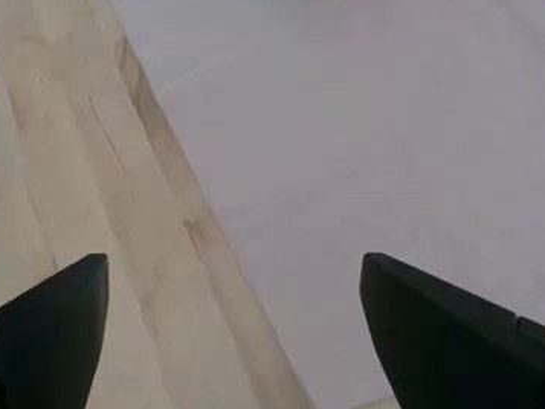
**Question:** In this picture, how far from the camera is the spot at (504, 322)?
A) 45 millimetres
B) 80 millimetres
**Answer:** B)

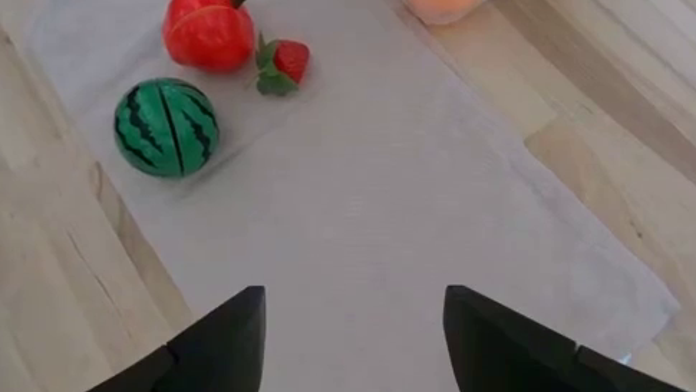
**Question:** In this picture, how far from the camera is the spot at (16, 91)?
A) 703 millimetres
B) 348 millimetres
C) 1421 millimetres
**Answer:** B)

